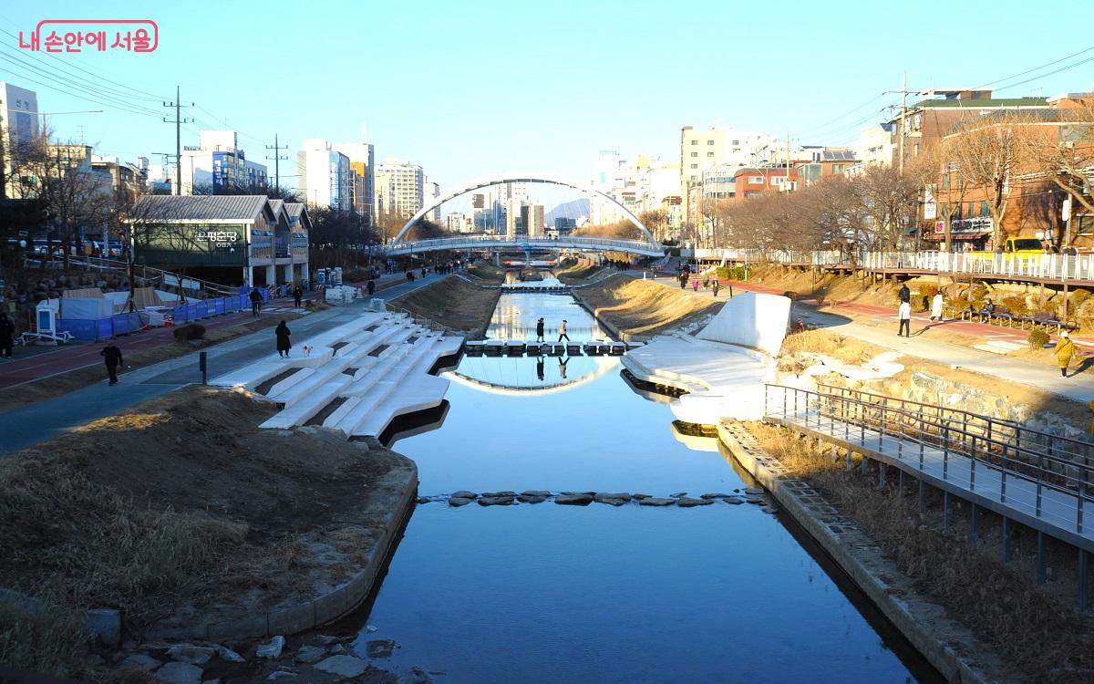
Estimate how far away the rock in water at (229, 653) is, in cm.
1041.4
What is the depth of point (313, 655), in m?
10.92
